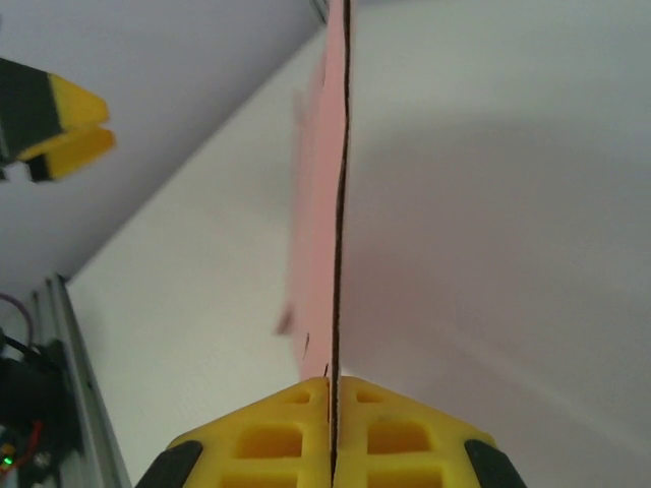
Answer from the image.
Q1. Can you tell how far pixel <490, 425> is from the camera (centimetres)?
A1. 22.6 centimetres.

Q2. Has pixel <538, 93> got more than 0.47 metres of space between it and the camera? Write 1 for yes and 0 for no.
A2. 0

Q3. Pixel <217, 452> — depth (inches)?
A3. 2.4 inches.

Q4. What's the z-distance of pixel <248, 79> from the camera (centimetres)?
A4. 78.2 centimetres.

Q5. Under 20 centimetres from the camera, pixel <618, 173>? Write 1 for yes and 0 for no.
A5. 0

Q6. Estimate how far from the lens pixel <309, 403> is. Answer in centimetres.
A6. 7.8 centimetres.

